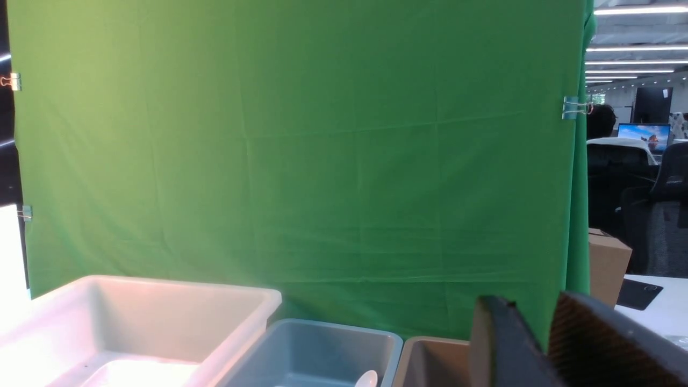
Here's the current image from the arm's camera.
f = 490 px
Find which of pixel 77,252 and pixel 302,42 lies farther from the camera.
Pixel 77,252

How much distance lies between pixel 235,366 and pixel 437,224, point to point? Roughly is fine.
37 centimeters

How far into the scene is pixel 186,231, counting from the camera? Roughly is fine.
89 centimeters

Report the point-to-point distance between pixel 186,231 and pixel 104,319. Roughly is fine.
23 centimeters

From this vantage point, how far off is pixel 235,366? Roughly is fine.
68 centimeters

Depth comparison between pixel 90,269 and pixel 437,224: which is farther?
Pixel 90,269

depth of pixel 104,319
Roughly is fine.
92 centimeters

